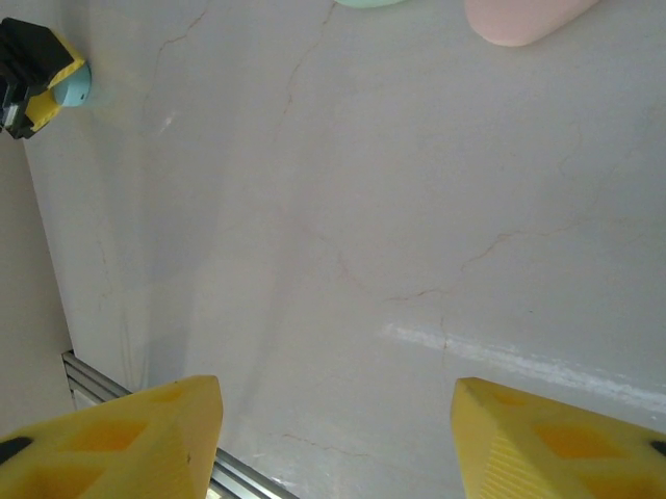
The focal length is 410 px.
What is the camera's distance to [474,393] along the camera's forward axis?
0.080 metres

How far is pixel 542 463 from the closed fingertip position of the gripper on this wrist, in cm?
4.6

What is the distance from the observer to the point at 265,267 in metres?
0.331

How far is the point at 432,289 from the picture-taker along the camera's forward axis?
24.3cm

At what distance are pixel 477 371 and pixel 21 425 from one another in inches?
31.49

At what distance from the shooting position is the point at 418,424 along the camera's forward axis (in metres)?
0.272

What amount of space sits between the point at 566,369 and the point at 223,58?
0.998 feet

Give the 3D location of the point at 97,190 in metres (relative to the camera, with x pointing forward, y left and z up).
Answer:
(0.493, 0.284, 0.072)

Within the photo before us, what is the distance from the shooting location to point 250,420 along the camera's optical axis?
15.74 inches

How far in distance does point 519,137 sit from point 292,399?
0.883 feet

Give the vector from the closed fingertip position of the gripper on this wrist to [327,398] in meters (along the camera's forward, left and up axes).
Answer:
(0.229, 0.004, -0.084)

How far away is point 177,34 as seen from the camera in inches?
13.14

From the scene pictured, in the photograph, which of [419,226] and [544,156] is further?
[419,226]

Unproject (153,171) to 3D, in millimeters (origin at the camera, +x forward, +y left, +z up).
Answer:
(403, 176, 78)

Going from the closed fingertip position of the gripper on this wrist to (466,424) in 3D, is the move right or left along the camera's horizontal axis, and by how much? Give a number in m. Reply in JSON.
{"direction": "right", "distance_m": 0.027}

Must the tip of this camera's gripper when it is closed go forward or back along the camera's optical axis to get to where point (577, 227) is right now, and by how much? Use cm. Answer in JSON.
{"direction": "forward", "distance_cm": 9.5}

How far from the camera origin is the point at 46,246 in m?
0.694

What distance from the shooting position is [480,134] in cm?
20.6

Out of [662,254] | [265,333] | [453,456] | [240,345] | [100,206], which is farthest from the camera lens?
[100,206]

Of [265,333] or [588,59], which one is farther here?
[265,333]

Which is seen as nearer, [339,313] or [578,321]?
[578,321]

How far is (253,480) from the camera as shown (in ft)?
1.387

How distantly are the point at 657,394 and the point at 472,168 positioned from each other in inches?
5.28

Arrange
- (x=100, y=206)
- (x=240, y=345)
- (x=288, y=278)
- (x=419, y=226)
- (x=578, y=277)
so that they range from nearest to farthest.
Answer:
(x=578, y=277) → (x=419, y=226) → (x=288, y=278) → (x=240, y=345) → (x=100, y=206)

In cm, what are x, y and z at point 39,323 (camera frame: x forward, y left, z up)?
(69.7, 50.3, -12.8)

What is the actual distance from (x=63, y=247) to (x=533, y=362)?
0.647m

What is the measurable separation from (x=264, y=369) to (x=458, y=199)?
23.5cm
